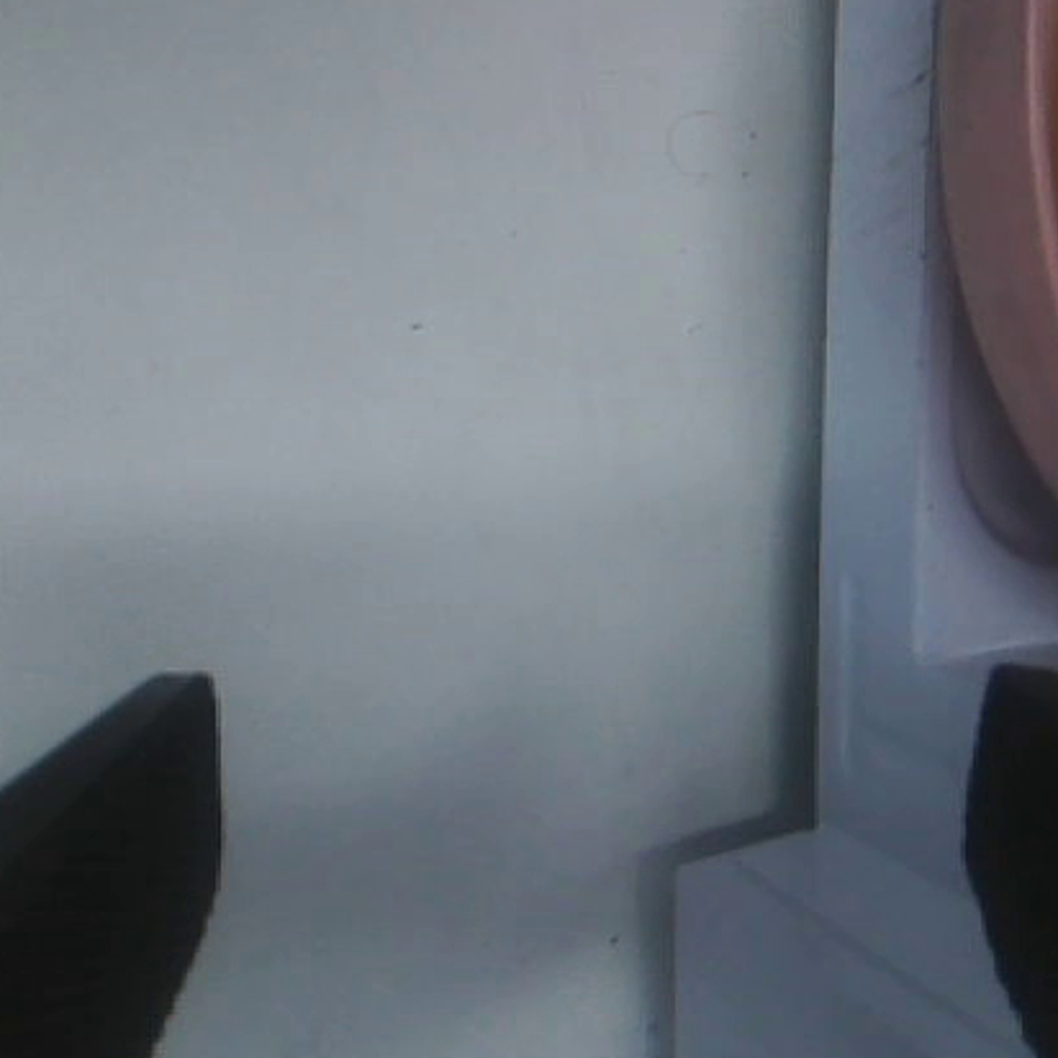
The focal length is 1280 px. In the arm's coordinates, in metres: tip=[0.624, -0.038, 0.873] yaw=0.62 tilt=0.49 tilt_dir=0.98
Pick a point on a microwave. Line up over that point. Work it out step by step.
Microwave: at (835, 956)
Where the gripper would land: (275, 484)
Error right in the picture ≈ 0.072 m
Error up in the picture ≈ -0.071 m
Picture right, in the arm's axes = (cos(yaw), sin(yaw)) = (cos(0.62), sin(0.62)) = (0.814, 0.581)
Picture up, in the arm's axes = (-sin(yaw), cos(yaw)) = (-0.581, 0.814)
Move = error right · picture right + error up · picture up = 0.072 · (0.814, 0.581) + (-0.071) · (-0.581, 0.814) = (0.100, -0.016) m
Target = tip + move = (0.624, -0.038) + (0.100, -0.016) = (0.724, -0.054) m
Distance to move = √(0.100² + (-0.016)²) = 0.101 m
Lined up already (within 0.02 m)? 0.101 ≥ 0.02, so no
